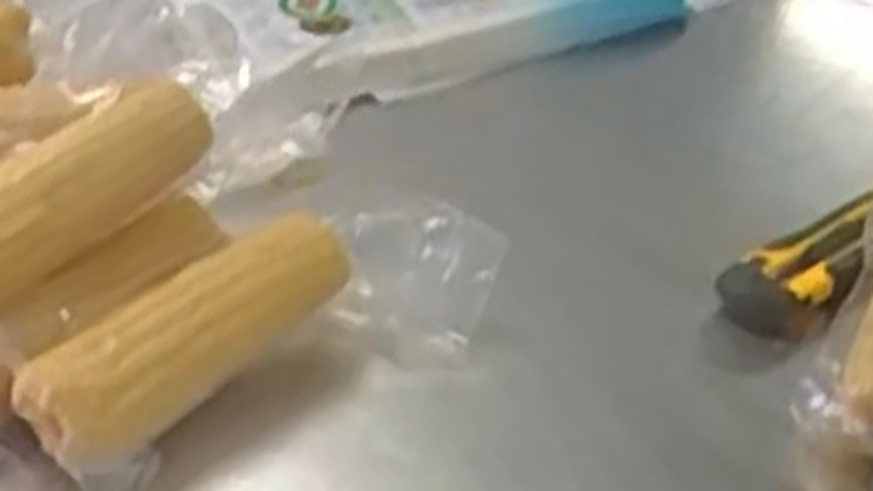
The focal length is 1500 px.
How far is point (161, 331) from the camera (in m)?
0.602
